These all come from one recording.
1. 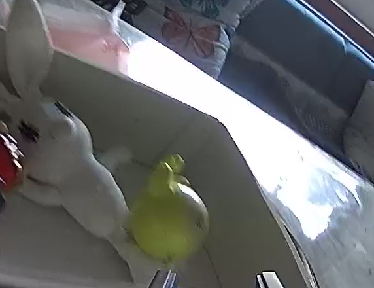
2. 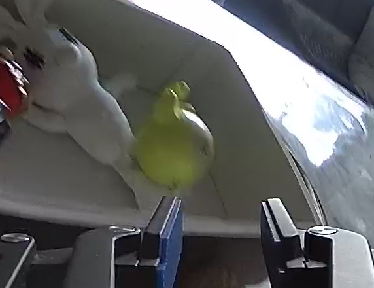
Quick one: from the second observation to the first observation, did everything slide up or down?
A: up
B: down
B: down
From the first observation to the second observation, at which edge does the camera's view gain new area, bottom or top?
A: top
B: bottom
B: bottom
